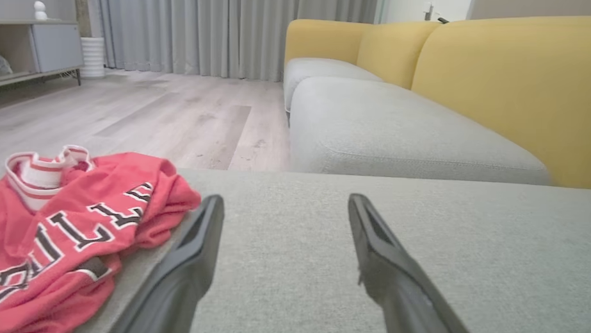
[request] For my depth test, please say which of pixel (328, 81) and pixel (184, 49) is the farther object.
[reply] Pixel (184, 49)
[request] what's the real distance pixel (376, 47) to pixel (328, 81)
[reply] Around 1.07 m
[request] How much distance separates the camera from pixel (144, 249)?
[reply] Around 0.26 m
